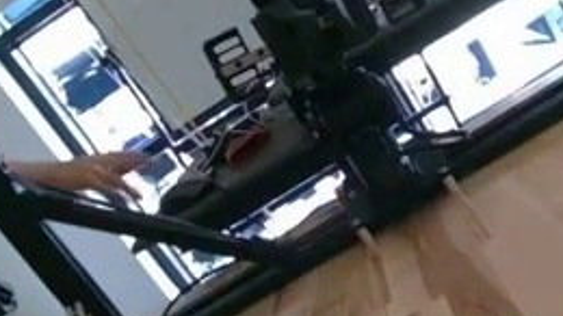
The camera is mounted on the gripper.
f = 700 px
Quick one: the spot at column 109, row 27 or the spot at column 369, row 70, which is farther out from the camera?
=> the spot at column 109, row 27
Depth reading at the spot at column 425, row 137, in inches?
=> ~30.9 inches
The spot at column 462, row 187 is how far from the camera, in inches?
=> ~28.5 inches
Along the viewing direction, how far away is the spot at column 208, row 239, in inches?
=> ~30.6 inches
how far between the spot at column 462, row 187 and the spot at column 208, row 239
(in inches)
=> ~11.0 inches
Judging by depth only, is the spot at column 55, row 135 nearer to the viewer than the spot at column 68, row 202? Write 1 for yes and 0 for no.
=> 0
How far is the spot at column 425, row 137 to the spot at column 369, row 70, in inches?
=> ~3.9 inches
